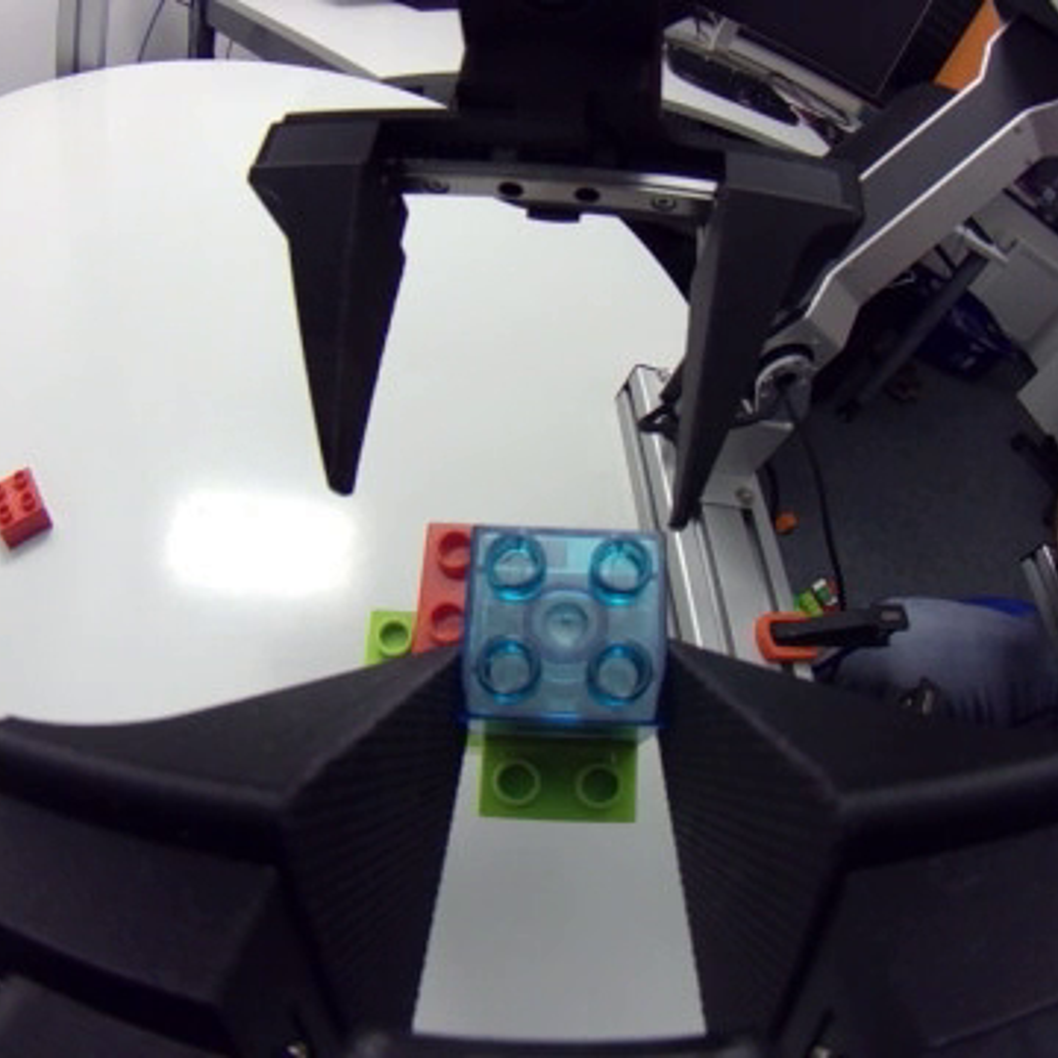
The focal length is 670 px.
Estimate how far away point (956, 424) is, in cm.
222.1
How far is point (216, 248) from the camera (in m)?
0.46
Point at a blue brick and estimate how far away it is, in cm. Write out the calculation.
Position in the image: (562, 624)
Edges: (466, 625), (666, 631)
Apparent span = √((666 − 466)² + (631 − 625)²) = 200 px
True span ≈ 3.0 cm
Distance = focal length × true span ÷ apparent span = 670 × 3.0 ÷ 200 = 10.1 cm
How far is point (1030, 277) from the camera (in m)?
2.57
